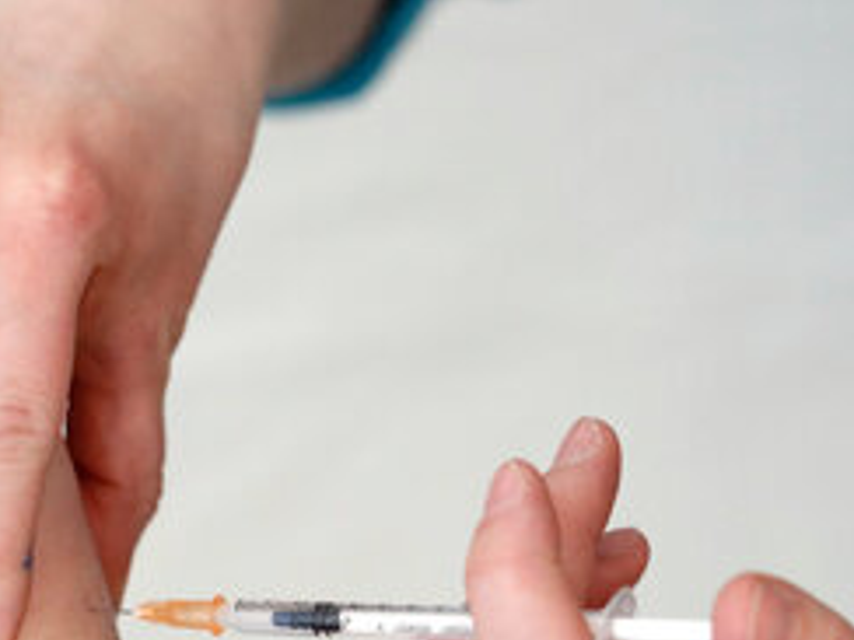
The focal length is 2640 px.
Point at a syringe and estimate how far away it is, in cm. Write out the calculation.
Location: (411, 620)
Edge pixels: (124, 613), (712, 634)
Size in pixels = √((712 - 124)² + (634 - 613)²) = 588 px
True size ≈ 11.8 cm
Depth = focal length × true size / size in pixels = 2640 × 11.8 / 588 = 53.0 cm
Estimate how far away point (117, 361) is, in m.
0.598
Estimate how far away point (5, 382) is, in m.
0.502
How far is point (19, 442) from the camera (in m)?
0.495
